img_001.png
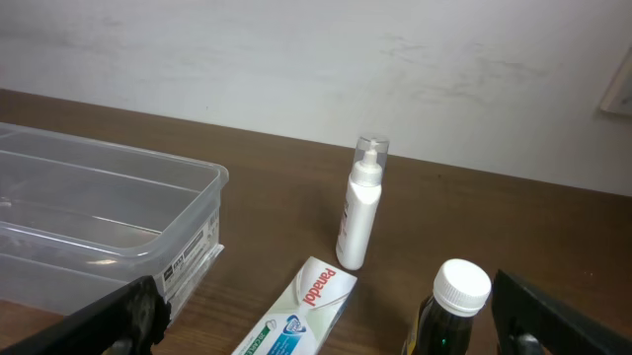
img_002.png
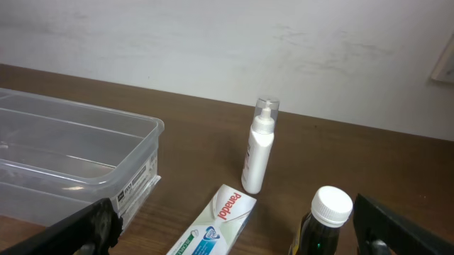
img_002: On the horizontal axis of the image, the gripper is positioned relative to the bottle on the left.
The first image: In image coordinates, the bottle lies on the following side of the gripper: right.
